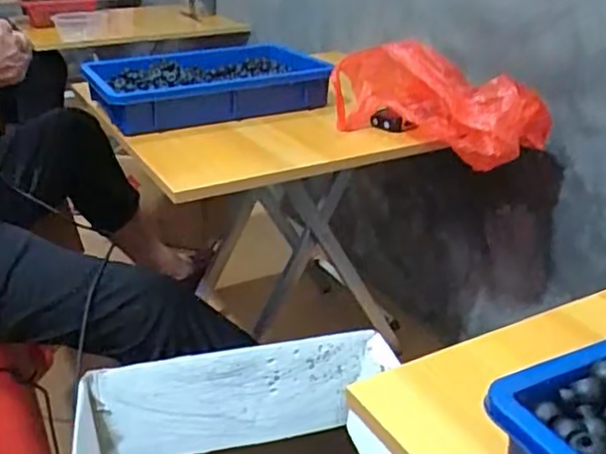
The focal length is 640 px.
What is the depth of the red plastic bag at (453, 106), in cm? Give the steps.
Endpoints: (331, 71), (549, 137)
Physical span ≈ 33.6 cm
Span in pixels = √((549 − 331)² + (137 − 71)²) = 228 px
Distance from the camera = focal length × physical span ÷ span in pixels = 640 × 33.6 ÷ 228 = 94.3 cm
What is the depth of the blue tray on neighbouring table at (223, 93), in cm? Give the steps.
Endpoints: (91, 98), (332, 70)
Physical span ≈ 40.7 cm
Span in pixels = √((332 − 91)² + (98 − 70)²) = 243 px
Distance from the camera = focal length × physical span ÷ span in pixels = 640 × 40.7 ÷ 243 = 107.2 cm
